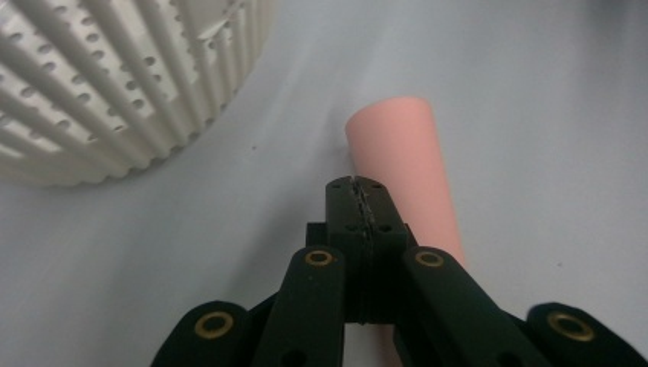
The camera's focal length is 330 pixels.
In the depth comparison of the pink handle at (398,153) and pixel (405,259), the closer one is pixel (405,259).
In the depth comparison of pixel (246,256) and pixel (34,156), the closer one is pixel (34,156).
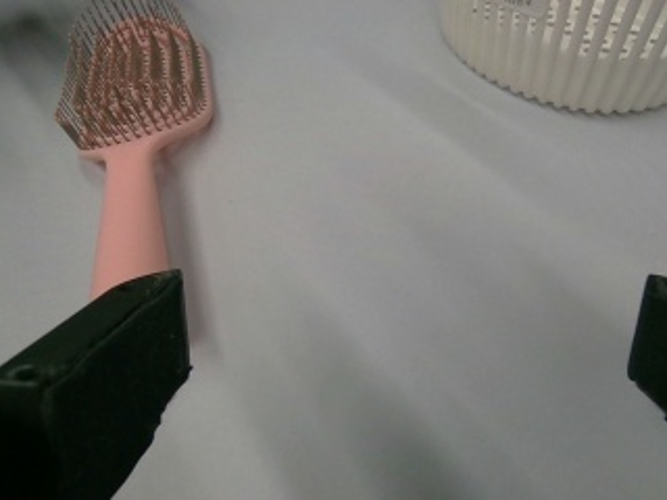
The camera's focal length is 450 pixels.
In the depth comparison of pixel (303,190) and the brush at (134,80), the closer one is pixel (303,190).
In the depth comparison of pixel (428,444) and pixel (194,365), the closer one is pixel (428,444).
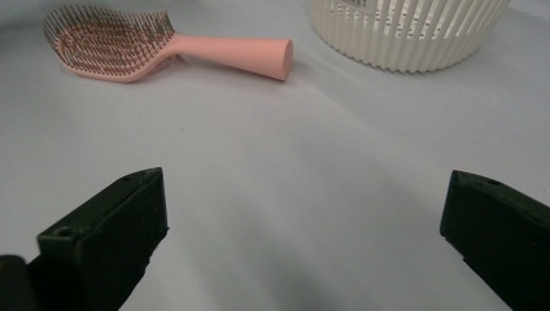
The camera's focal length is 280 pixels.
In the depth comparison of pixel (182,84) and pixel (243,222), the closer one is pixel (243,222).
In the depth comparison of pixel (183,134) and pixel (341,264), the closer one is pixel (341,264).
